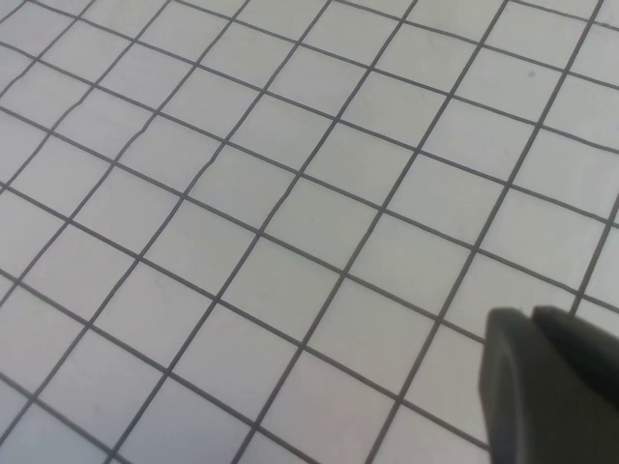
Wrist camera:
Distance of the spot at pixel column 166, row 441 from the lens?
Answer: It's about 25.2 cm away.
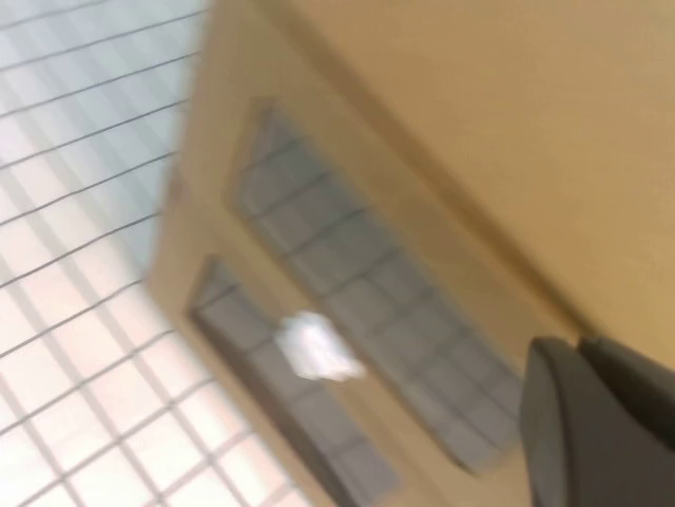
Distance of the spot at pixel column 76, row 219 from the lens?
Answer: It's about 52.3 cm away.
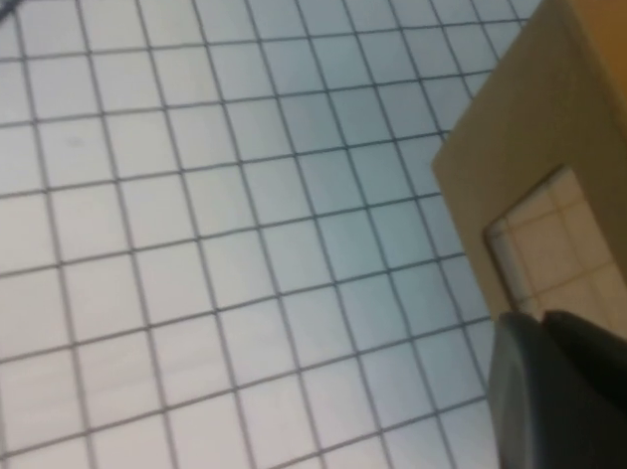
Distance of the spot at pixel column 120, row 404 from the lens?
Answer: It's about 33.0 cm away.
